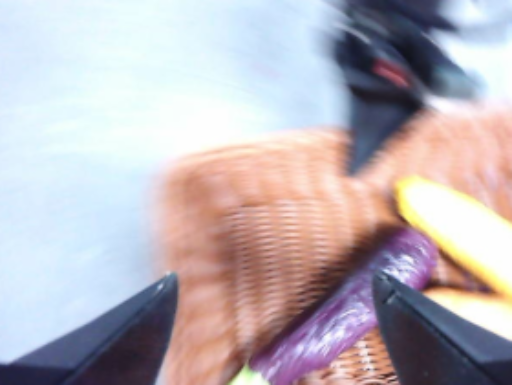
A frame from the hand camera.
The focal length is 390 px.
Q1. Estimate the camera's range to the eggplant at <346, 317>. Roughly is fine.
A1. 9 inches.

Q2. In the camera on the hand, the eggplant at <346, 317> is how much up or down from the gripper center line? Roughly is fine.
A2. 3 inches down.

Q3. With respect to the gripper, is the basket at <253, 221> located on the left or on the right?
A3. Left.

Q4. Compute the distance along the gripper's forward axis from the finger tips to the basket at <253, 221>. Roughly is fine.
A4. 6 inches.

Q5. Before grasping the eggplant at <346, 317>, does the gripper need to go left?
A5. Nope.

